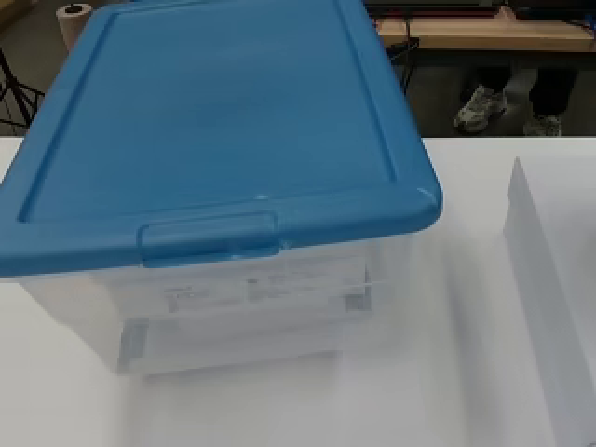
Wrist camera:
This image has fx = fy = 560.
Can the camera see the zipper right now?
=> No.
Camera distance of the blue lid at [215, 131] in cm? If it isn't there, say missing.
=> 45.3
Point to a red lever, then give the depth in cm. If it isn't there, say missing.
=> missing
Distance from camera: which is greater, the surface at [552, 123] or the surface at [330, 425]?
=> surface at [552, 123]
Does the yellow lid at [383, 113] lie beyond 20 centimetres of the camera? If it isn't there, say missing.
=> missing
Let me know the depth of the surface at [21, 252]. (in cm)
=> 33.6
